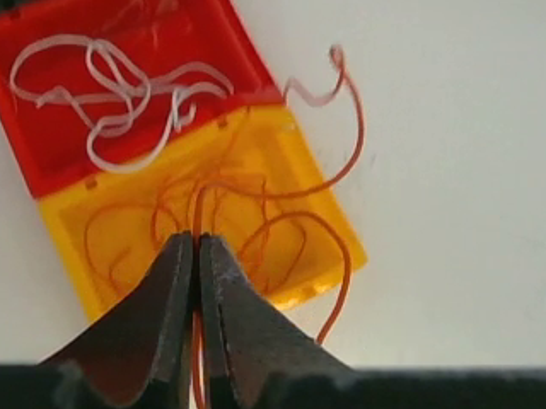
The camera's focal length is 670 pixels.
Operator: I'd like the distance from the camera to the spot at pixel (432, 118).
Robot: Approximately 510 millimetres.
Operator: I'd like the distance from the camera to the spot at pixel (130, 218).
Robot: Approximately 459 millimetres.
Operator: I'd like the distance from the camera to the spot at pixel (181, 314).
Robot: Approximately 97 millimetres.
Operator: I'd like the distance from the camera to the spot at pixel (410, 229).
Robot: Approximately 491 millimetres.
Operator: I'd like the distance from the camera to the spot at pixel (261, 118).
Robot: Approximately 427 millimetres.
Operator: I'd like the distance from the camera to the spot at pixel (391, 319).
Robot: Approximately 477 millimetres.
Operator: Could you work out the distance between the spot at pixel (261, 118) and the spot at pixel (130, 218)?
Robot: Approximately 117 millimetres.
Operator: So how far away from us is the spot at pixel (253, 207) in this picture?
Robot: Approximately 475 millimetres.
